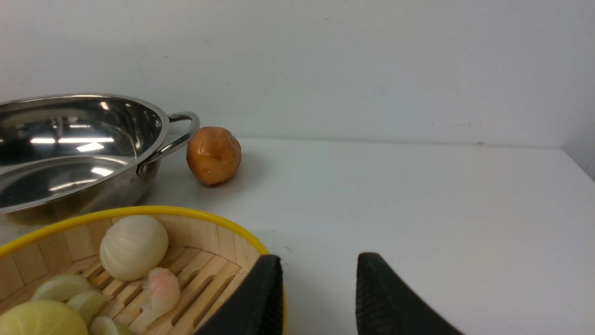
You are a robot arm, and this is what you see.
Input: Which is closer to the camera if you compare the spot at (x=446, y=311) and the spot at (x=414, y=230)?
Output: spot at (x=446, y=311)
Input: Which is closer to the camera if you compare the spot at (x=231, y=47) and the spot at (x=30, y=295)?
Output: spot at (x=30, y=295)
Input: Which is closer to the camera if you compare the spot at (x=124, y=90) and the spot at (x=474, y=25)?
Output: spot at (x=474, y=25)
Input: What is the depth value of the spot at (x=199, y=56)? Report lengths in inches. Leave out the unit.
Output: 21.1
